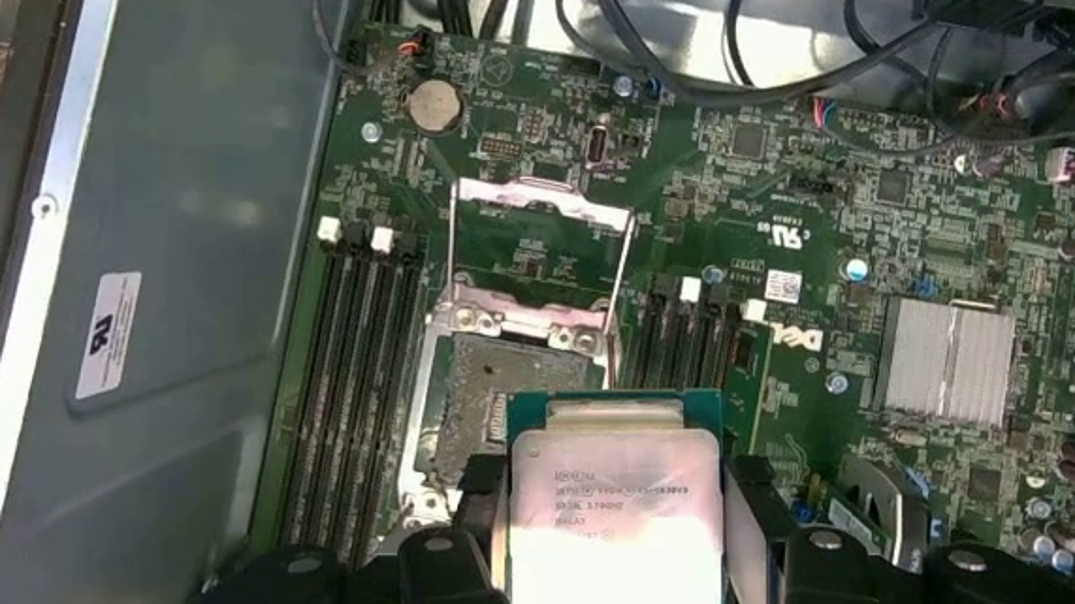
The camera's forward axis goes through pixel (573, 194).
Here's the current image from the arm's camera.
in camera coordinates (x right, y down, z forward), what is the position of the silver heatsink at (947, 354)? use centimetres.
(13.9, 5.9, 27.5)

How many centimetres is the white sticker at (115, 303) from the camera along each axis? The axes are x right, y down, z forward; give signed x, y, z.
(-11.2, 2.7, 18.1)

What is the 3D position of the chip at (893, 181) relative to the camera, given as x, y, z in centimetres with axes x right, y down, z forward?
(12.4, -0.5, 28.9)

